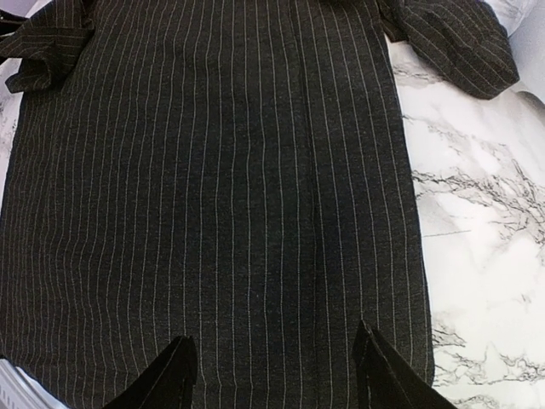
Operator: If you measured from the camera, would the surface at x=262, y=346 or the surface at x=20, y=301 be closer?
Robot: The surface at x=262, y=346.
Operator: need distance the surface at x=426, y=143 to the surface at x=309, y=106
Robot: About 9.6 cm.
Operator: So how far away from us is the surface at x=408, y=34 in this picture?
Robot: Looks like 20.2 cm.
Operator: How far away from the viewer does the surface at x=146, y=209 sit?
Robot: I'd say 21.9 cm.
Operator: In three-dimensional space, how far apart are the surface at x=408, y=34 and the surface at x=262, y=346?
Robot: The distance is about 27.1 cm.
